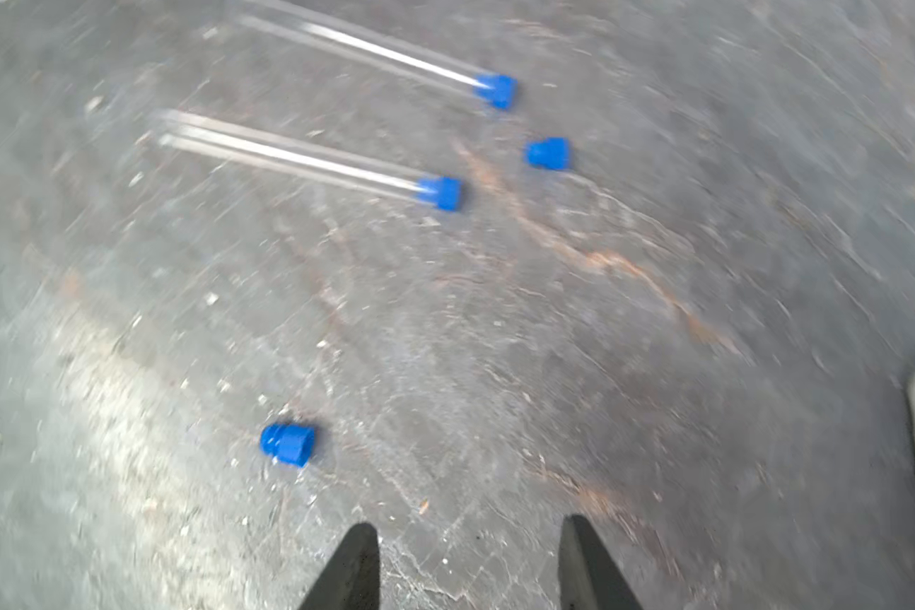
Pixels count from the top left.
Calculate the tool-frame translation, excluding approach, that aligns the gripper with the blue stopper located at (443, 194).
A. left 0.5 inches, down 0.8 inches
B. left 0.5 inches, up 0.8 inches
B
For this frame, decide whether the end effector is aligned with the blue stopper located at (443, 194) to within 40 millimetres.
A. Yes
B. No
A
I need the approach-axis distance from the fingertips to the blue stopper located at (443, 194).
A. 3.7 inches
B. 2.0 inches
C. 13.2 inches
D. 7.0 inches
D
